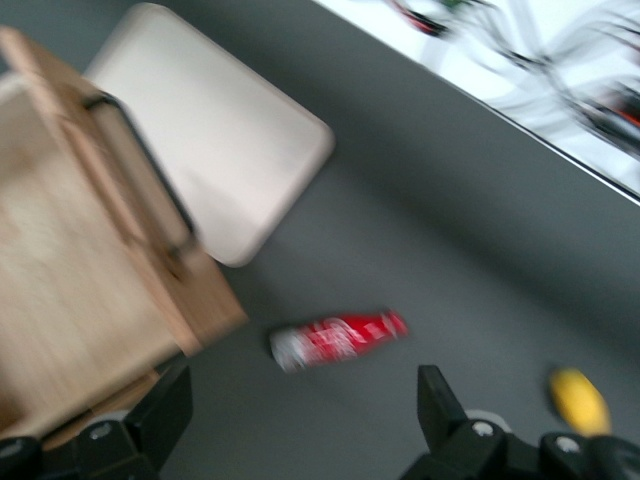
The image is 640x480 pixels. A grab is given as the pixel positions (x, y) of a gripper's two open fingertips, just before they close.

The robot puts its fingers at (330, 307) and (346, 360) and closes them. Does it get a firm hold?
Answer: Yes

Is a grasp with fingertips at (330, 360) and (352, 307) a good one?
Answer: Yes

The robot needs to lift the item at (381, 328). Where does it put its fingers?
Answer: [[332, 310], [345, 356]]

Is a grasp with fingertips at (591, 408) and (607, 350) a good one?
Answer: No

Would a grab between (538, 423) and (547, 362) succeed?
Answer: No

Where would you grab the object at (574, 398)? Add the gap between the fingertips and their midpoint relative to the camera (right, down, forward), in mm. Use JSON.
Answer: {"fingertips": [[568, 427], [575, 366]], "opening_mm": 90, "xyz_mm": [358, 226, 551]}

